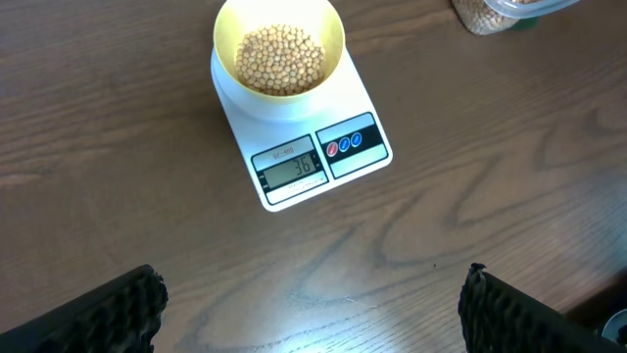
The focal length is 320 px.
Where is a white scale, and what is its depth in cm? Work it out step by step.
Position in the image: (314, 143)
Edges: (234, 135), (361, 84)
Size in pixels = sqrt((361 - 234)**2 + (135 - 84)**2) = 137 px
Physical size ~ 14.9 cm
Distance from the camera = focal length * physical size / size in pixels = 320 * 14.9 / 137 = 34.8 cm
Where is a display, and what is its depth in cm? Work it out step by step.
Position in the image: (299, 167)
Edges: (267, 179), (311, 162)
Size in pixels = sqrt((311 - 267)**2 + (179 - 162)**2) = 47 px
Physical size ~ 5.0 cm
Distance from the camera = focal length * physical size / size in pixels = 320 * 5.0 / 47 = 34.0 cm
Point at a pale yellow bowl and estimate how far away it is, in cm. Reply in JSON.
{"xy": [233, 25], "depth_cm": 30.3}
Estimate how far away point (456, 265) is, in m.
0.350
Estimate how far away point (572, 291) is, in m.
0.359
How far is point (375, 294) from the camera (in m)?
0.335
